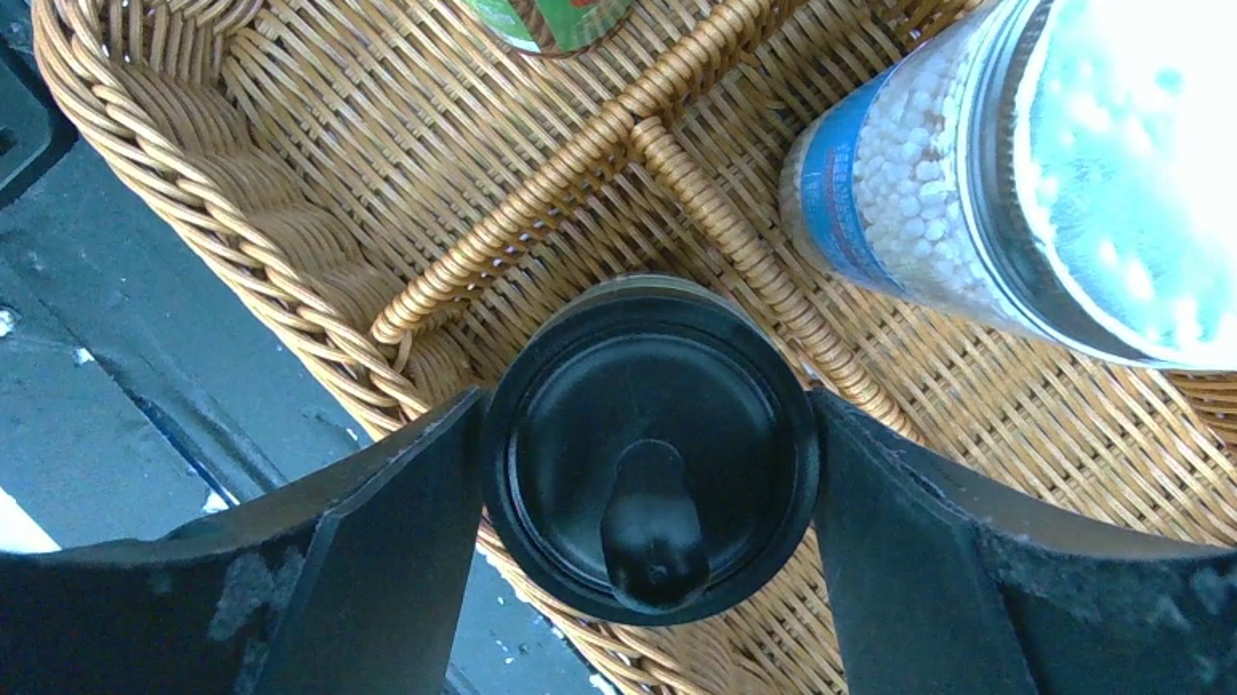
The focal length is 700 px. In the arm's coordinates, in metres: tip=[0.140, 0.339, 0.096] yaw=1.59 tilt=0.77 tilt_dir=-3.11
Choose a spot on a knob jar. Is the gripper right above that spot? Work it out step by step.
Knob jar: at (715, 391)
Spot straight below the gripper: (643, 403)
Offset right in the image ≈ 0.013 m
Offset up in the image ≈ 0.010 m
Image right, in the arm's axes = (cos(yaw), sin(yaw)) = (cos(1.59), sin(1.59)) = (-0.019, 1.000)
Image up, in the arm's axes = (-sin(yaw), cos(yaw)) = (-1.000, -0.019)
Move = offset right * image right + offset up * image up = 0.013 * (-0.019, 1.000) + 0.010 * (-1.000, -0.019) = (-0.010, 0.013) m
Target = tip + move = (0.140, 0.339) + (-0.010, 0.013) = (0.130, 0.352) m
Distance to move = sqrt((-0.010)^2 + 0.013^2) = 0.016 m
Lined up (within 0.02 m)? 0.016 < 0.02, so yes
